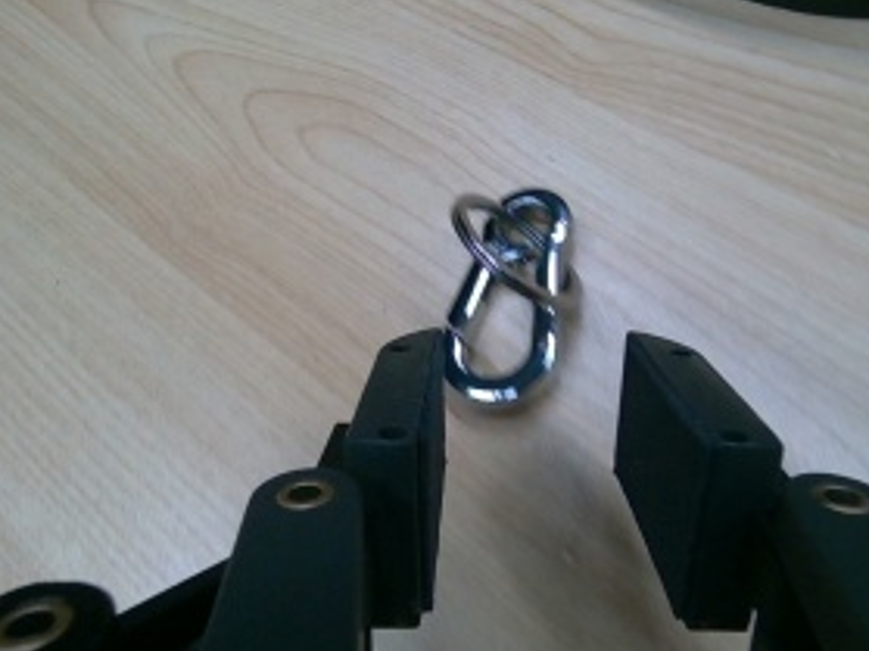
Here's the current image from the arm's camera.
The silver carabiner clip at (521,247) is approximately 24 millimeters in width.
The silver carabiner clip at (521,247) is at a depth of 139 millimeters.
